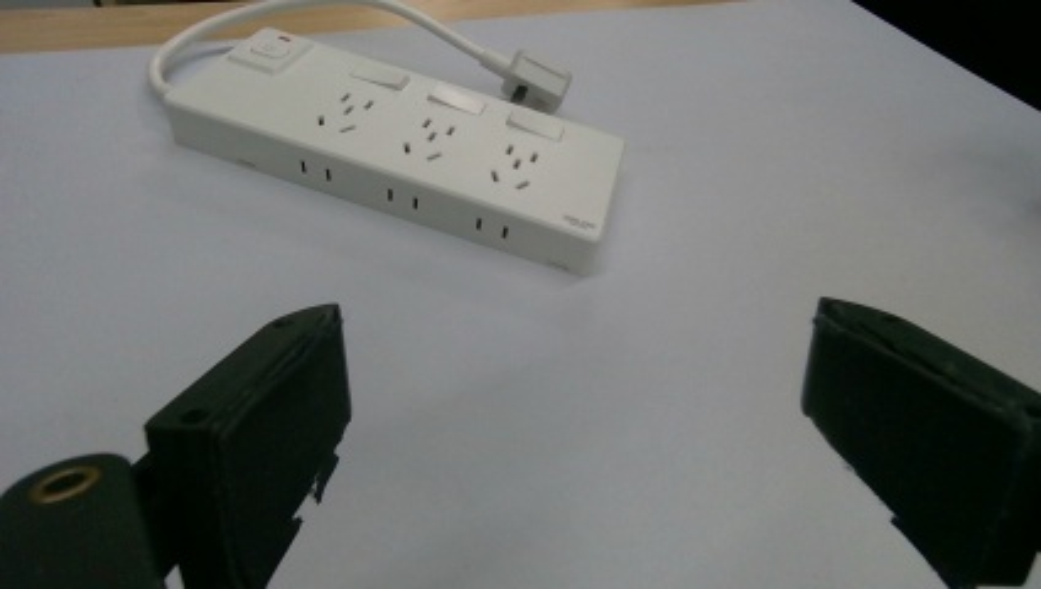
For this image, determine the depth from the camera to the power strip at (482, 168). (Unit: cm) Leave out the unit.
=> 25.3
